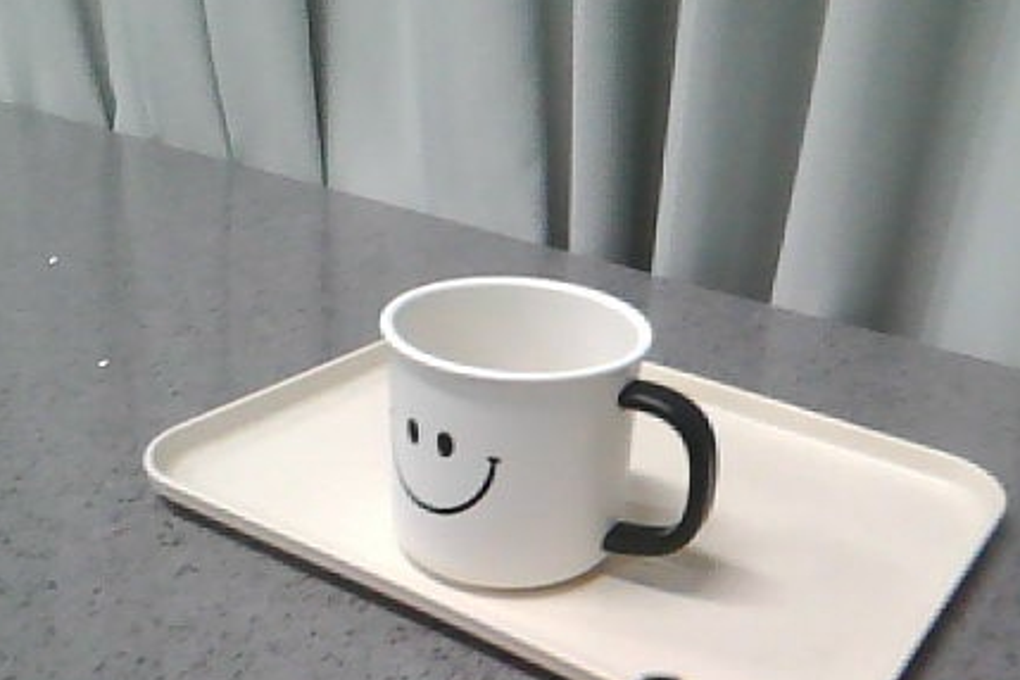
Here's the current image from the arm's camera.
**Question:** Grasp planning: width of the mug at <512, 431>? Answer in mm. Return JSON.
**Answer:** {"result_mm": 110}

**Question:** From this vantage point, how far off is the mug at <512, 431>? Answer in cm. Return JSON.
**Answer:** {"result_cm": 37.5}

